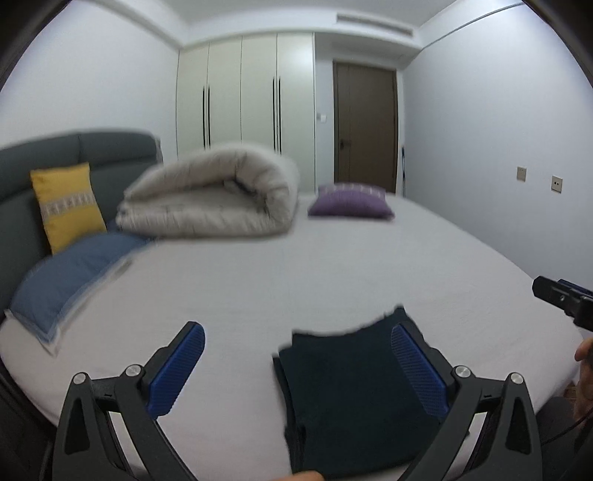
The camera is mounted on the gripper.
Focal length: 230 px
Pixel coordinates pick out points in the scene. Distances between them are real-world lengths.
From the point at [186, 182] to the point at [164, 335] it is 25.9 in.
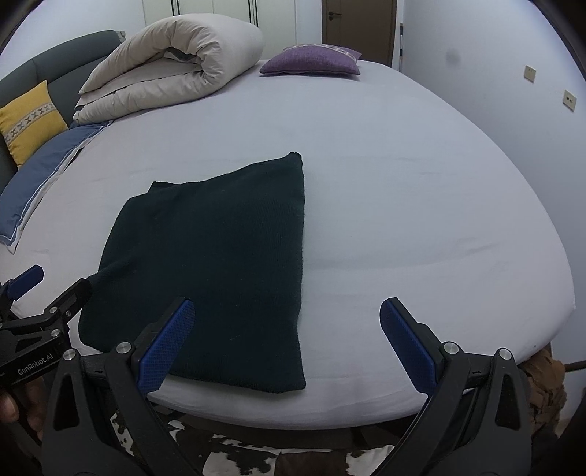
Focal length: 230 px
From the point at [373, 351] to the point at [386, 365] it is 0.8 in.
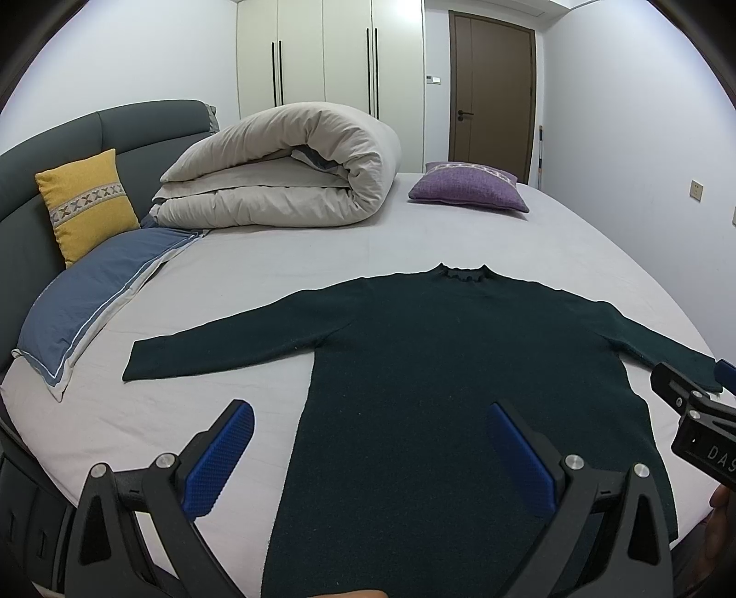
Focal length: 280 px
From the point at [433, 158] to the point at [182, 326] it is 96.6 in.
